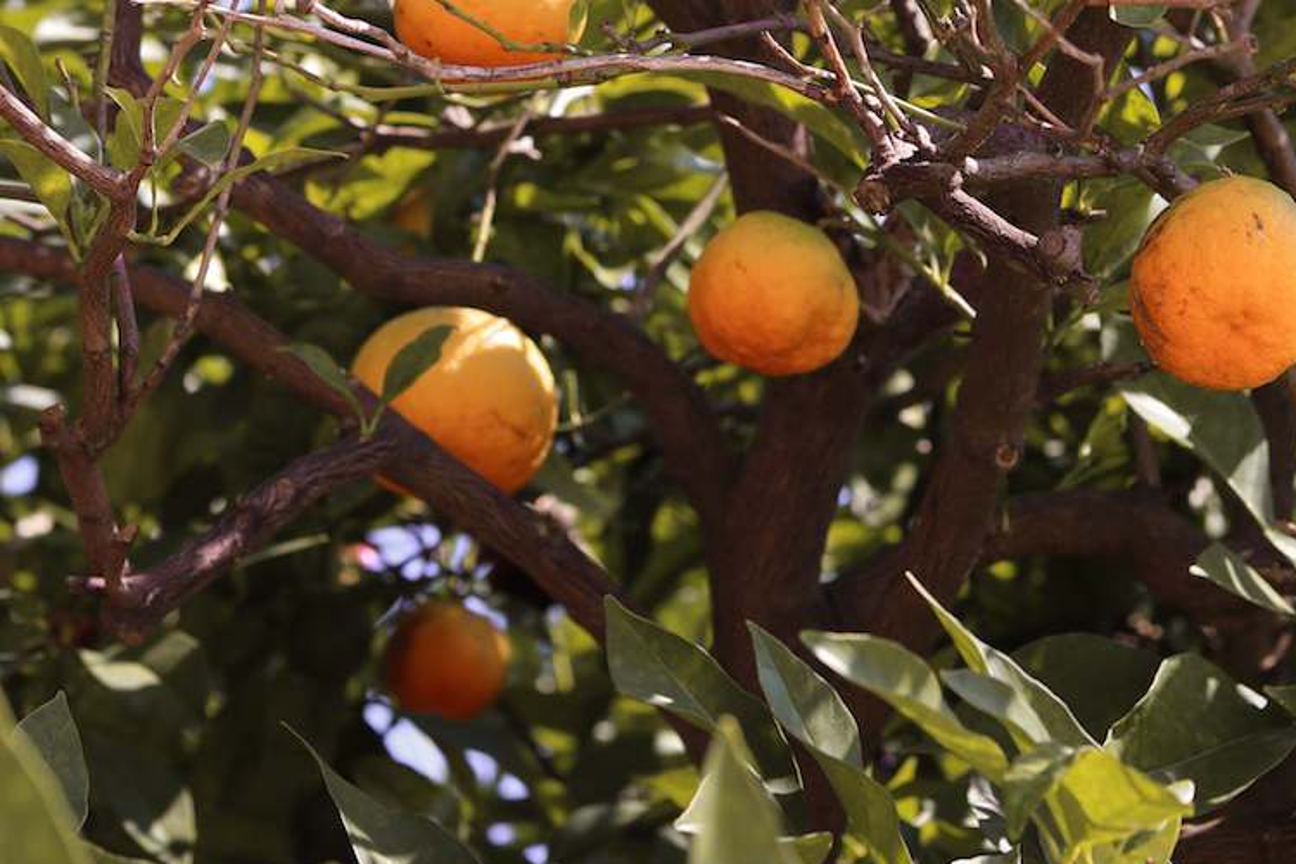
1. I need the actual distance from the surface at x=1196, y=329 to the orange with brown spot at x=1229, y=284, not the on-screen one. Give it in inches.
0.8 in
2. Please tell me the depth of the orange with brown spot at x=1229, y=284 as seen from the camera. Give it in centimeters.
119.0 cm
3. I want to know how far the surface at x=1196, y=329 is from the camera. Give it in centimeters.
119.9 cm
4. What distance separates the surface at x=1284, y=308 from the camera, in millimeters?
1197 mm
